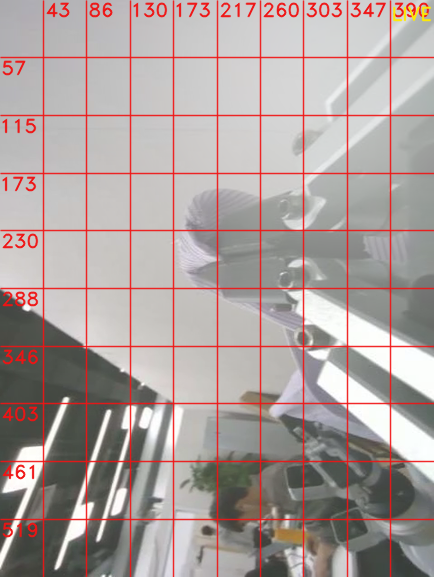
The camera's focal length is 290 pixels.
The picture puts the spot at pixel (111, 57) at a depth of 0.51 meters.
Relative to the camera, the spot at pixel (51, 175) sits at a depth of 0.79 meters.
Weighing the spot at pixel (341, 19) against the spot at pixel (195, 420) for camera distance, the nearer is the spot at pixel (341, 19).
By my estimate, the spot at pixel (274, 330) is 1.63 meters from the camera.
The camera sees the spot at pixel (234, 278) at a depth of 0.12 meters.
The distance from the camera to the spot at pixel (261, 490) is 1.79 meters.
